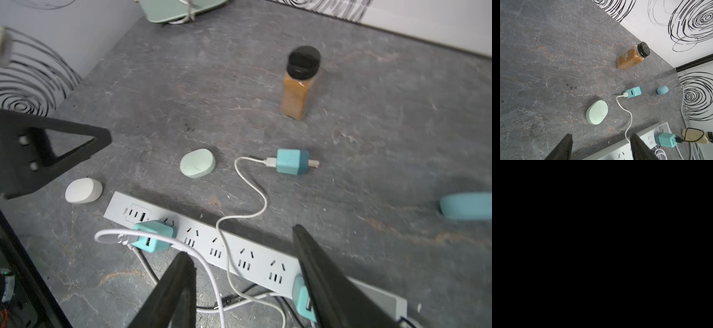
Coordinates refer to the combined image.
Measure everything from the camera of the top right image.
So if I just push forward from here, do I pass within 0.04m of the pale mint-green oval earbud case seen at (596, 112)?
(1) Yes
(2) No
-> (2) No
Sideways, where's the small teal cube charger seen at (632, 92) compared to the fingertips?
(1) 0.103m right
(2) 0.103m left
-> (1) 0.103m right
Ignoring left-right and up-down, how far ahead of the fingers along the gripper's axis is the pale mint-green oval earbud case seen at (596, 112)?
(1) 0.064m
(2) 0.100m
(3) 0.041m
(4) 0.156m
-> (2) 0.100m
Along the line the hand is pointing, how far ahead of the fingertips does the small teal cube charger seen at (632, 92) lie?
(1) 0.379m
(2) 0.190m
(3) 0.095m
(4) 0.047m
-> (2) 0.190m
